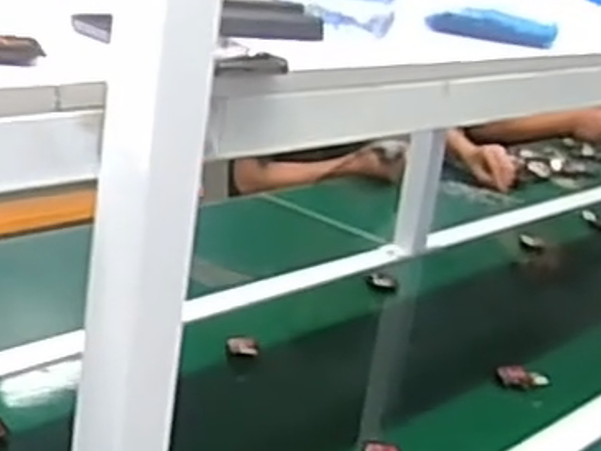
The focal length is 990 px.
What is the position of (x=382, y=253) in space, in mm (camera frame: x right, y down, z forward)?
(114, 38, 1443)

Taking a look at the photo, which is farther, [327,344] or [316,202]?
[316,202]

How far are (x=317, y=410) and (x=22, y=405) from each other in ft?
2.229

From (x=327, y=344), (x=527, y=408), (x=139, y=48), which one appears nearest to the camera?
(x=139, y=48)

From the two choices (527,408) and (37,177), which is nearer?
(37,177)

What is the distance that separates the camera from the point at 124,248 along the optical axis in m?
0.517

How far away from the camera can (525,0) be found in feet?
4.452

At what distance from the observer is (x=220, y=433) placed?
1153 millimetres

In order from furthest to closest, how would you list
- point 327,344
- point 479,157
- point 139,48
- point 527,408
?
point 479,157
point 327,344
point 527,408
point 139,48

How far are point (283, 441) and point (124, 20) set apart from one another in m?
1.111

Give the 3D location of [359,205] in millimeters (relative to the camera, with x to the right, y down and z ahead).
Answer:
(102, -37, 1788)

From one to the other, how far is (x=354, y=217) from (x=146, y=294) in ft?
4.206

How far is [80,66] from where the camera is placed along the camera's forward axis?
0.510m

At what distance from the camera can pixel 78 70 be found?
50.7cm

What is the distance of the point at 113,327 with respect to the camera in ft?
1.737

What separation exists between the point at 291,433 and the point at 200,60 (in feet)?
3.603

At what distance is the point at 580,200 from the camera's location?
6.038 feet

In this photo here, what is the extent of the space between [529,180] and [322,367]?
0.626 meters

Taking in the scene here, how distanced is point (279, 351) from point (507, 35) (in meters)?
0.740

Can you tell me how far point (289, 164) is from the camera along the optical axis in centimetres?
184.7

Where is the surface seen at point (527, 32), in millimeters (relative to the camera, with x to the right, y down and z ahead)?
(189, -163, 843)

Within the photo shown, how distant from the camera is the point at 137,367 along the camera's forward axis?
53.7 centimetres
